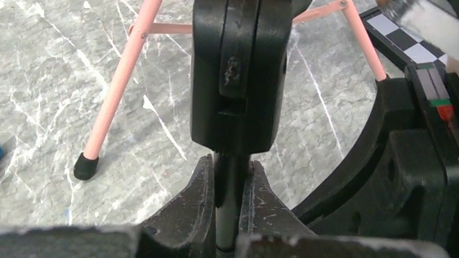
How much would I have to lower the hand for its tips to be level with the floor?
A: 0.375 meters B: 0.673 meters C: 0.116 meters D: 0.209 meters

D

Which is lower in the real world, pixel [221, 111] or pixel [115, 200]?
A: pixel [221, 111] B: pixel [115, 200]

B

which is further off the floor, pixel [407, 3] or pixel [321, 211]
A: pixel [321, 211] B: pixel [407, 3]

B

